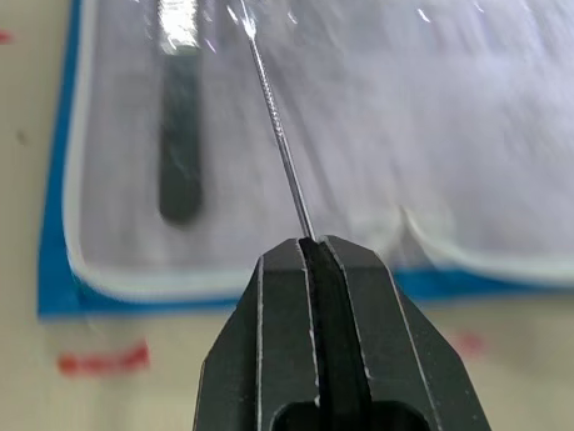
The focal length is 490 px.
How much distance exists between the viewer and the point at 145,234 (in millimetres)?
120

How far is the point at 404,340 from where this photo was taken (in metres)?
0.064

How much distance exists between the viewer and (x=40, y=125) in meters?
0.132

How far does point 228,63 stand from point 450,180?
0.230ft

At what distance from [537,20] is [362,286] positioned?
0.132 meters

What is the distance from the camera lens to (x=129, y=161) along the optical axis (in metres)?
0.126

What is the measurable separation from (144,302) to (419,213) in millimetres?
74

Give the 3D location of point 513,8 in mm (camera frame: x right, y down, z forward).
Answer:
(72, -66, 159)

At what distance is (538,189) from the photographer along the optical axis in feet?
0.449

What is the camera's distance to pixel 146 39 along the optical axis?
140mm

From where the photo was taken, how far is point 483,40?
0.153 m

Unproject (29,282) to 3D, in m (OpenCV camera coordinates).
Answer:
(-0.063, 0.017, 0.117)

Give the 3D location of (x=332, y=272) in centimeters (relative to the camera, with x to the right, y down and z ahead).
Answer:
(0.7, 0.9, 7.8)

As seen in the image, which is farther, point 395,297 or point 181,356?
point 181,356

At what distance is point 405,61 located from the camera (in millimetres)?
147

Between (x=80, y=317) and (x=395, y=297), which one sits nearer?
(x=395, y=297)

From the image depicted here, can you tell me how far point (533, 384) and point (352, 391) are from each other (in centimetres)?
8.9

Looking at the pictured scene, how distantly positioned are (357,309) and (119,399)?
2.85 inches

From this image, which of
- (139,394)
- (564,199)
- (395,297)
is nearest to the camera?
(395,297)

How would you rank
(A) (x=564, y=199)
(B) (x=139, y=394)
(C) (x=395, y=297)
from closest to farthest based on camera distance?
(C) (x=395, y=297)
(B) (x=139, y=394)
(A) (x=564, y=199)

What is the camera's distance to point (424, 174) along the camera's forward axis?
5.31 inches

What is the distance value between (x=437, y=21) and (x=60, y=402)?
15.0cm

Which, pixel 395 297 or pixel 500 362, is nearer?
pixel 395 297
